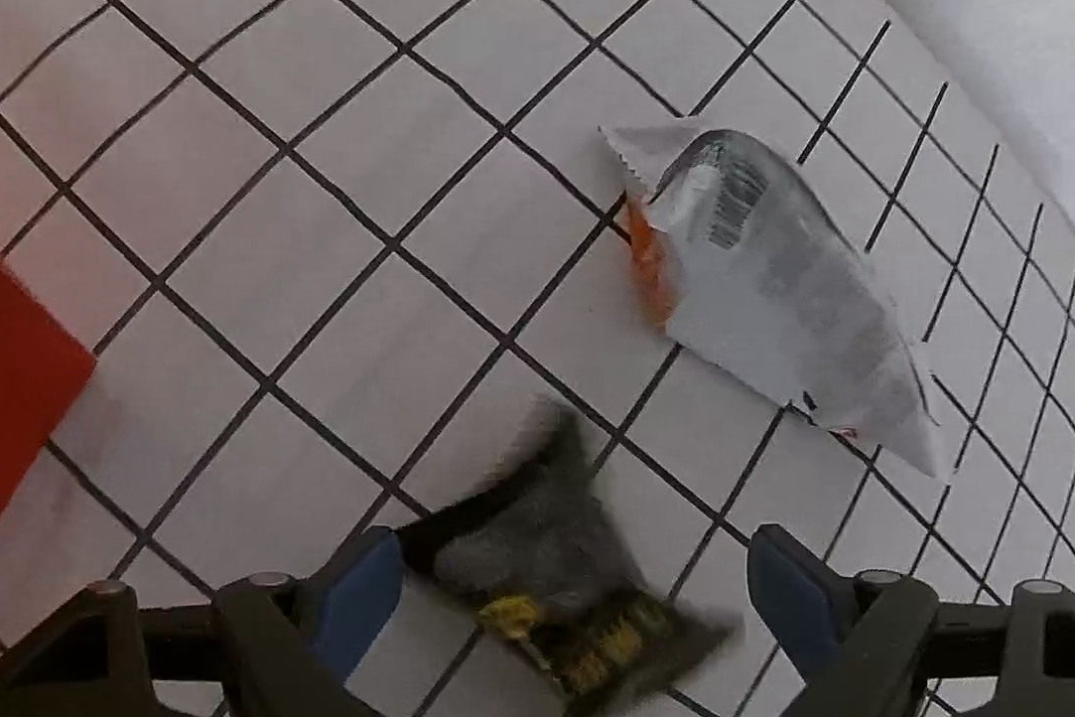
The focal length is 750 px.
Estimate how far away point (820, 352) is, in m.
0.203
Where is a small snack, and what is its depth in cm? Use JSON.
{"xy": [746, 271], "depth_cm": 19.7}
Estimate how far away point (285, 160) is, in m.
0.178
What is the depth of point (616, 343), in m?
0.204
